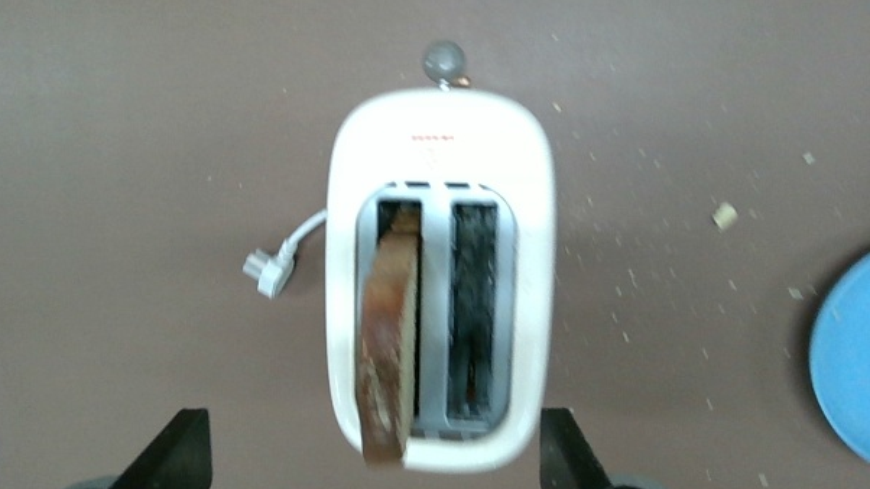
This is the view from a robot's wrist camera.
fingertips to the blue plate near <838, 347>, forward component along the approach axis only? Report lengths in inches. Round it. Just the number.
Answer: 10
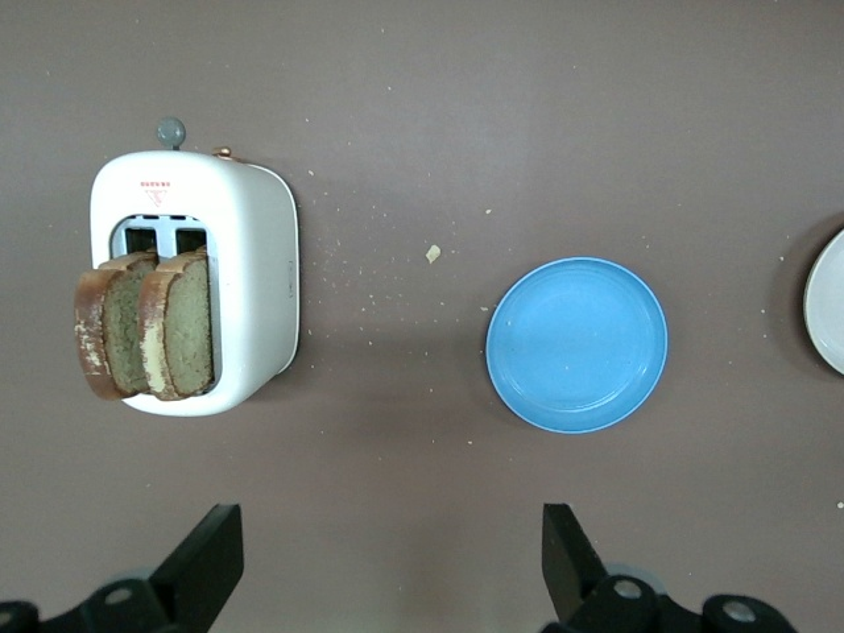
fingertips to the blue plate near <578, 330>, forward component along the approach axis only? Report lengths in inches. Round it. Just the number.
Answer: 16
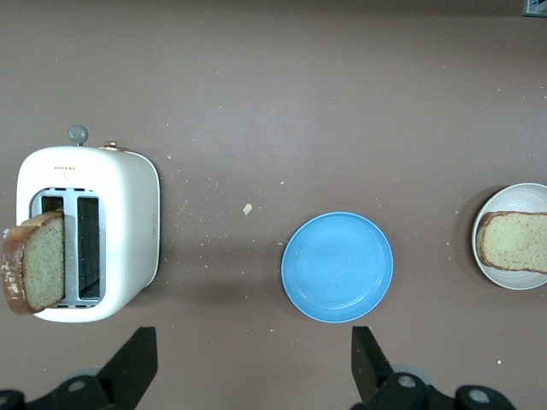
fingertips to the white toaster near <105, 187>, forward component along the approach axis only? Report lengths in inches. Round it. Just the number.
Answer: 9
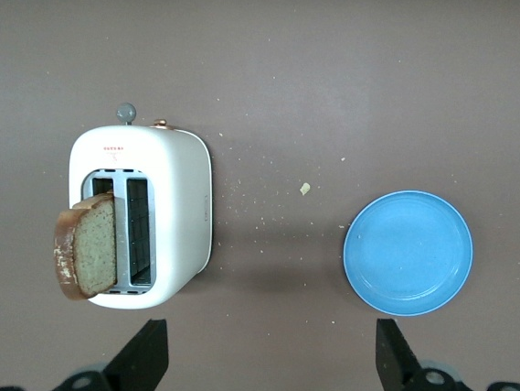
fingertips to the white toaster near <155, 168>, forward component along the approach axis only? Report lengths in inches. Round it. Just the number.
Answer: 10
